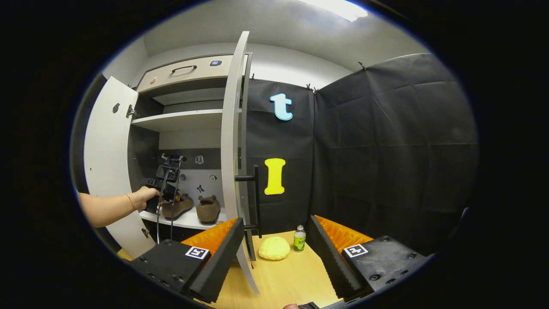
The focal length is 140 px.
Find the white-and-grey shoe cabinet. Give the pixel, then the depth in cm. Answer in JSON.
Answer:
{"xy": [179, 120], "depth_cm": 43.4}

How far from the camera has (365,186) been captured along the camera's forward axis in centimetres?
71.5

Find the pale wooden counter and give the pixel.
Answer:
(282, 279)

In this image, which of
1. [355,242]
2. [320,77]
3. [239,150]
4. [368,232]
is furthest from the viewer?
[320,77]

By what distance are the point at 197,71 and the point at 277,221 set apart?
4.271ft

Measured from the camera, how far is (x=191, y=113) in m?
0.389

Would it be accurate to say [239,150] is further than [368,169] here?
No

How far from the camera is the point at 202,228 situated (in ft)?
1.294

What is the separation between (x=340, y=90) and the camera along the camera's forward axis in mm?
913

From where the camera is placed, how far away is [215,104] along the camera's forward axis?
2.095ft

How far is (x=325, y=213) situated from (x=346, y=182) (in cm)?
38.6

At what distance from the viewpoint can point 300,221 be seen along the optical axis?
1.196 meters

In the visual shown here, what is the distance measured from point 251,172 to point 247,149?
0.197 meters

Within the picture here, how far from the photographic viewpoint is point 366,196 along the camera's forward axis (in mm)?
687

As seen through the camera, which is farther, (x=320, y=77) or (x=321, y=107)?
(x=320, y=77)

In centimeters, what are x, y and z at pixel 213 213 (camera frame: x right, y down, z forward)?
(-23.6, 24.2, 45.1)

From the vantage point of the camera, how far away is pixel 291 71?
1.261 metres

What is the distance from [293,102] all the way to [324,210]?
1.146 meters

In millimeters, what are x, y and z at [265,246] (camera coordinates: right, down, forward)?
(-52, 538, 594)
